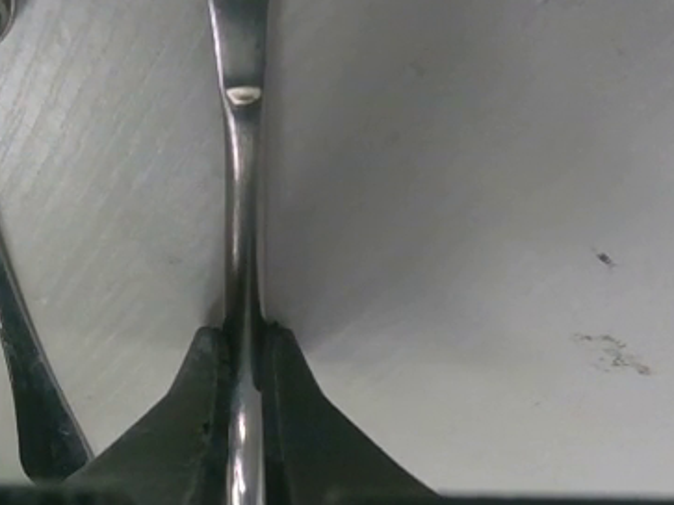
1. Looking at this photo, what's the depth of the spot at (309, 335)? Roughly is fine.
Roughly 15 centimetres.
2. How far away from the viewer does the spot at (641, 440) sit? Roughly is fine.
Roughly 17 centimetres.
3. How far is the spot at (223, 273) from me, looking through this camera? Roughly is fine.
Roughly 14 centimetres.
